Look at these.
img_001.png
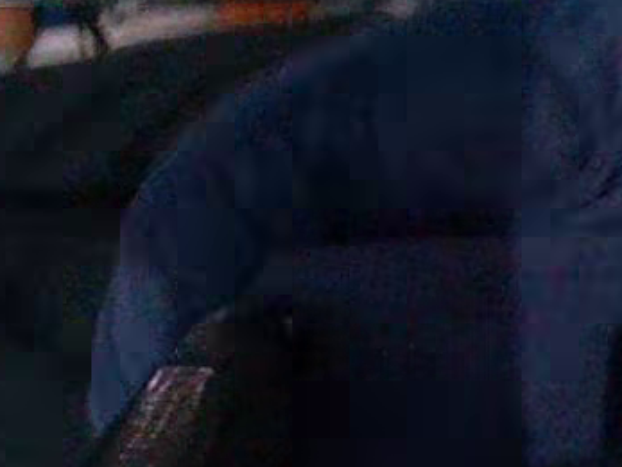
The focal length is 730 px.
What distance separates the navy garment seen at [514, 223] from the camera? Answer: 0.09m
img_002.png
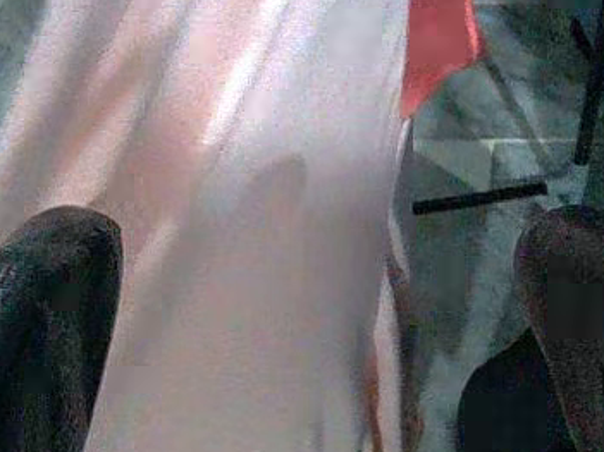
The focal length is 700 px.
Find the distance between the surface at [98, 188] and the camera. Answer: 0.14m
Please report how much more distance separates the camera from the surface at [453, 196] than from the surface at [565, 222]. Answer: 0.91m
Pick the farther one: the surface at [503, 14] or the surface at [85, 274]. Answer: the surface at [503, 14]
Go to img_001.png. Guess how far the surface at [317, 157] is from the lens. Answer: 0.10m
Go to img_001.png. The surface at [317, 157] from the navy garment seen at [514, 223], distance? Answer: 0.03m
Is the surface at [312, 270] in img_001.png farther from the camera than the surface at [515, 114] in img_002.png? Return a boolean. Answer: false
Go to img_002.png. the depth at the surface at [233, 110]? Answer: 0.16m
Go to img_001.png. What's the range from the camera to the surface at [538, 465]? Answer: 0.09m
